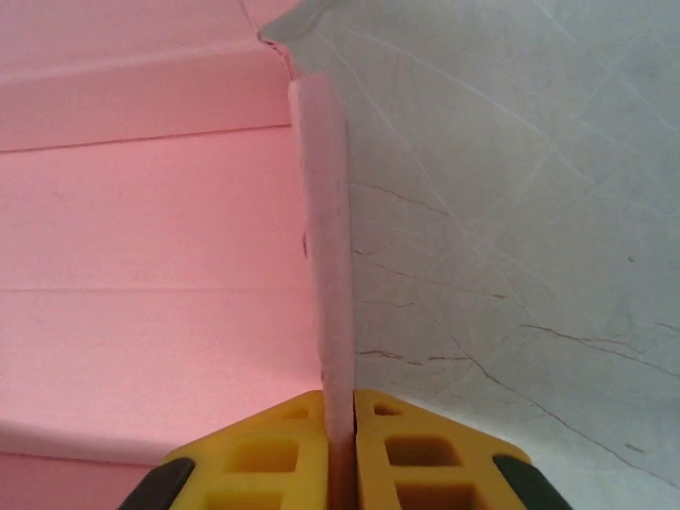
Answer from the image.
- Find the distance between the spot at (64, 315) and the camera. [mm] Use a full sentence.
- Measured from the camera, the spot at (64, 315) is 128 millimetres away.
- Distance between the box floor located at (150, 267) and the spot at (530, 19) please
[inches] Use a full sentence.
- The 3D distance between the box floor located at (150, 267) and the spot at (530, 19) comes to 4.5 inches.
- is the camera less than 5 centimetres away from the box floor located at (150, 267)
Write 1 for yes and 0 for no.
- 0
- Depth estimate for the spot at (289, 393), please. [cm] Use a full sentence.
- From the viewpoint of this photo, the spot at (289, 393) is 11.6 centimetres away.
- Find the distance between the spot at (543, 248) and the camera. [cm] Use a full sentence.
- The spot at (543, 248) lies at roughly 9.5 centimetres from the camera.
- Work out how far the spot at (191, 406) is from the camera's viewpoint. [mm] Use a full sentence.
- Along the camera's viewing axis, the spot at (191, 406) is 123 millimetres out.
